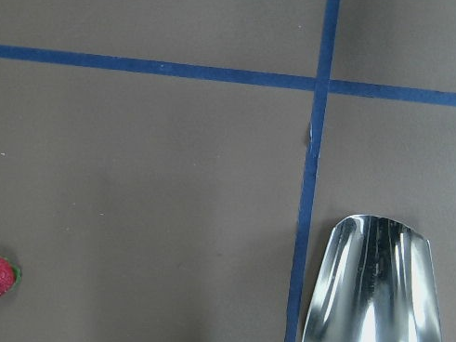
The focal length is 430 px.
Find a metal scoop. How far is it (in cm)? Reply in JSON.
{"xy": [371, 329], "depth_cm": 31.4}
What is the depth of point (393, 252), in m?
0.315
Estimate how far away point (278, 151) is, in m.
0.328
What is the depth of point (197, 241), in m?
0.334
